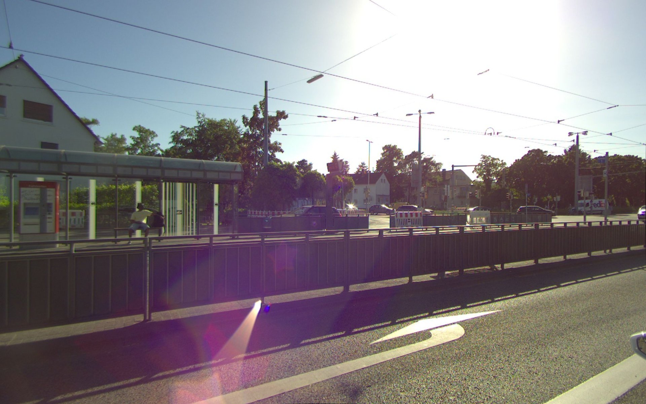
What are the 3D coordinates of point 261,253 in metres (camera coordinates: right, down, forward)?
(-0.88, 0.64, 4.54)

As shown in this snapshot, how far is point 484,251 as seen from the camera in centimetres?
725

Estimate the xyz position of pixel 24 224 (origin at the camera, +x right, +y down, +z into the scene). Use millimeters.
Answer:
(-9129, 577, 10053)

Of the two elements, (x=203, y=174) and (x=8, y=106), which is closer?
(x=203, y=174)

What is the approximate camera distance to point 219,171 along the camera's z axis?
40.3ft

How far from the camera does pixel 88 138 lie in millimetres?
27512

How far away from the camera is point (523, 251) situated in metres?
8.09

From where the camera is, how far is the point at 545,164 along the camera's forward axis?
7021 centimetres

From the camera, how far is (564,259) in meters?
8.45

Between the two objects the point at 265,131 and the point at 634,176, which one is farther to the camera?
the point at 634,176

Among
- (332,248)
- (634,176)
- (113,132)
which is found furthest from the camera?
(634,176)

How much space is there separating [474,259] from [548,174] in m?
73.9

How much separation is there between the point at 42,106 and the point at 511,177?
263 feet

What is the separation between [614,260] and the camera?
29.5 ft

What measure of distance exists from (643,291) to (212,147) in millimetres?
52775

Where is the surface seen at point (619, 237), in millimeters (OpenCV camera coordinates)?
(9809, 1053, 11036)

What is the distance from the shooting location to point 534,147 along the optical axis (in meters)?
72.7

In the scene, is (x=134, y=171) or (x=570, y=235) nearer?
(x=570, y=235)

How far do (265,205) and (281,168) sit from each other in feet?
9.57

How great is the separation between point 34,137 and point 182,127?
32.3m

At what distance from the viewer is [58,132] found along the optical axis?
2588cm

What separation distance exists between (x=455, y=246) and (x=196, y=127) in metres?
53.9

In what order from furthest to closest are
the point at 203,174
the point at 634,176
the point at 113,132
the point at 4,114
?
the point at 634,176, the point at 113,132, the point at 4,114, the point at 203,174
